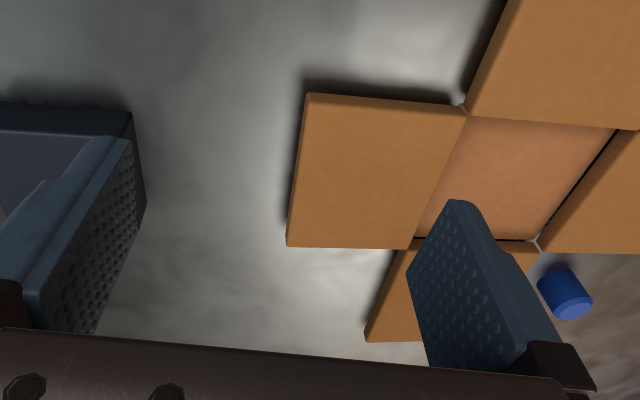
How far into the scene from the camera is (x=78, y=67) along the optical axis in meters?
0.17

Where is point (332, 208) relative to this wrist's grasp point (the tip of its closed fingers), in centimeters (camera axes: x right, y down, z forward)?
(1.7, -0.1, 9.8)

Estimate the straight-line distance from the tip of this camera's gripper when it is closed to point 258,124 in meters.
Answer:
0.09

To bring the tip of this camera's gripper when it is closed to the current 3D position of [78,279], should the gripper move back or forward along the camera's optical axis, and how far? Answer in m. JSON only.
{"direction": "back", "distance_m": 0.045}

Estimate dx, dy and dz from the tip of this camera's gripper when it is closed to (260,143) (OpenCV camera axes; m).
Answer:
(-0.021, -0.035, 0.081)

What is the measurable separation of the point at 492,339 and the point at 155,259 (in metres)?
0.22

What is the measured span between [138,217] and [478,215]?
16.7cm

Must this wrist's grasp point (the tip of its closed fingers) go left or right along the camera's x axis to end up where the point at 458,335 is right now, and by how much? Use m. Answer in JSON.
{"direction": "right", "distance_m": 0.048}

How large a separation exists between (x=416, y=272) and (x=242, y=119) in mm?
115

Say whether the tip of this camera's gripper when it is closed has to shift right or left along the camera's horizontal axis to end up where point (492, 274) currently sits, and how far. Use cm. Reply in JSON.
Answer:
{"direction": "right", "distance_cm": 5.5}

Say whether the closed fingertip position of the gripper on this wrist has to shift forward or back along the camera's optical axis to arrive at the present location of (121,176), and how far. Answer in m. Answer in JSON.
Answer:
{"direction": "back", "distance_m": 0.027}

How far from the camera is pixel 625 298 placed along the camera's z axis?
370mm

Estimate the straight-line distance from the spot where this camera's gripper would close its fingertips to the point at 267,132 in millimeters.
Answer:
88

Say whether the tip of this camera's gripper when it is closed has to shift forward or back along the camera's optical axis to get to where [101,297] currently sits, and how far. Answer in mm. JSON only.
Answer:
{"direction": "back", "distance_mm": 24}

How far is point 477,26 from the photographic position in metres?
0.18

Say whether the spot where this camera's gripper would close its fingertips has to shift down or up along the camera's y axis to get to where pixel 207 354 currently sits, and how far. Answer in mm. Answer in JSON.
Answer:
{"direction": "down", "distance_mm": 18}

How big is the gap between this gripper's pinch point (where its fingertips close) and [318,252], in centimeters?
15.0

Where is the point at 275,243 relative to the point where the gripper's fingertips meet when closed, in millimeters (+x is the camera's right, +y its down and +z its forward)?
(-20, 23, 135)

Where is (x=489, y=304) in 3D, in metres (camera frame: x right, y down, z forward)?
(0.042, 0.026, 0.100)

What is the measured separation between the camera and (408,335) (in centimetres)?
34.0
